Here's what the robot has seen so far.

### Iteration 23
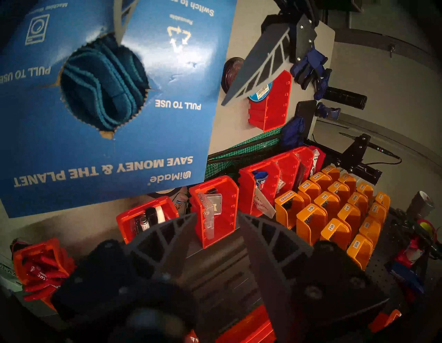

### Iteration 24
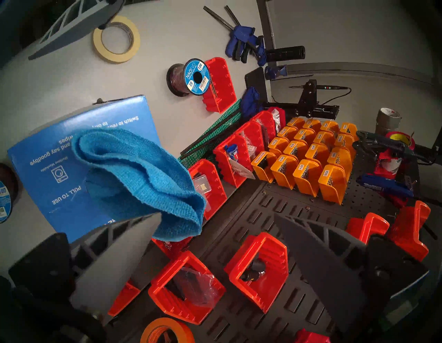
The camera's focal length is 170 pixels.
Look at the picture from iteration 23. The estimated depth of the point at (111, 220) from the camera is 40 centimetres.
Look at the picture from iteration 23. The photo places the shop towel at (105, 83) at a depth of 10 centimetres.
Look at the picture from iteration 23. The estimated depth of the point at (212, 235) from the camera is 40 centimetres.
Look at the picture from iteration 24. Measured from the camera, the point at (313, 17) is 148 centimetres away.
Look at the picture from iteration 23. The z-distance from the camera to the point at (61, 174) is 10 centimetres.
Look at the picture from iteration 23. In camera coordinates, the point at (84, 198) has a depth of 12 centimetres.
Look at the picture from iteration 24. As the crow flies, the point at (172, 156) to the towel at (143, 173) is 4 centimetres.
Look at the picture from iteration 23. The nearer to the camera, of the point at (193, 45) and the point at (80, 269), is the point at (80, 269).
